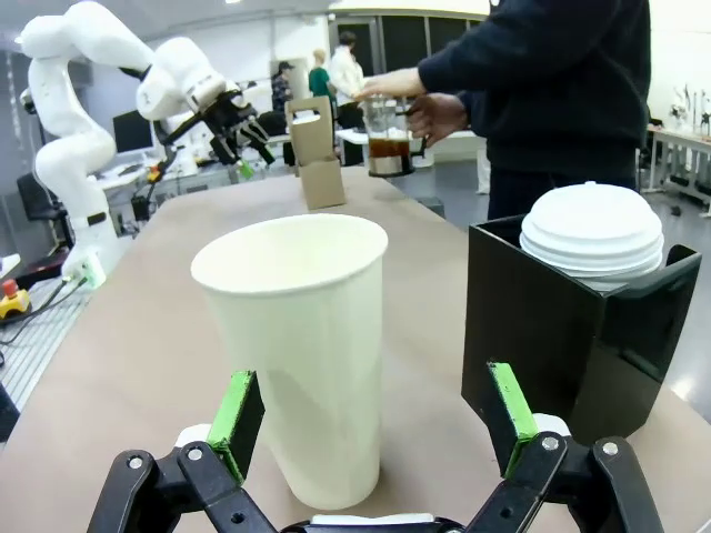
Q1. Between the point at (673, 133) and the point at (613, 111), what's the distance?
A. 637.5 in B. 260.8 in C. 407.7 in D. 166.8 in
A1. D

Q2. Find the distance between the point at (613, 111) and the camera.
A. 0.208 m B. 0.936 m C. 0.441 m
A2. C

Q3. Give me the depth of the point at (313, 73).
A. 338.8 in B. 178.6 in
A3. B

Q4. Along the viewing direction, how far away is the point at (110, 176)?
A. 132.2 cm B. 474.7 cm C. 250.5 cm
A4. C

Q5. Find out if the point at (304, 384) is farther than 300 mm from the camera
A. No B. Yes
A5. A

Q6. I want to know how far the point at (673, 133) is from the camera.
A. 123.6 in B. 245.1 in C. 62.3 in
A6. A

